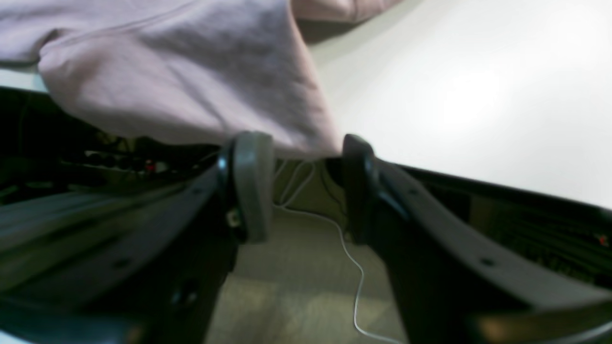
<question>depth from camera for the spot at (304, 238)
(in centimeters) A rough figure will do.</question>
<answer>94 cm</answer>
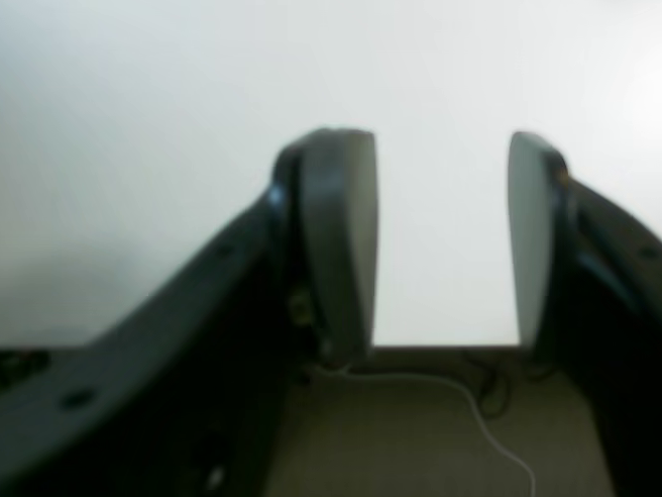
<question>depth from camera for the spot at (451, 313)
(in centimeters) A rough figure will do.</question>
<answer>20 cm</answer>
